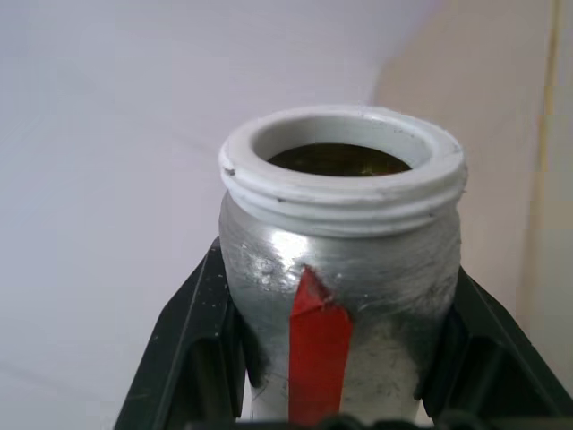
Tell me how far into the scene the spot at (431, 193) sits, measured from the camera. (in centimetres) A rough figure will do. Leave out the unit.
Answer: 5
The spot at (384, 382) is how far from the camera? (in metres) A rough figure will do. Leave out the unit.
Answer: 0.06
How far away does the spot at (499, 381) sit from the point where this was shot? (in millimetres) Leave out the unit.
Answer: 58
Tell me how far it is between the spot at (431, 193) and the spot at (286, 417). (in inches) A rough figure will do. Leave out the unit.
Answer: 2
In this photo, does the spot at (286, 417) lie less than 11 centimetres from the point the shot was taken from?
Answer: Yes
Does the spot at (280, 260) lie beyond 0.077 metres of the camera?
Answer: No
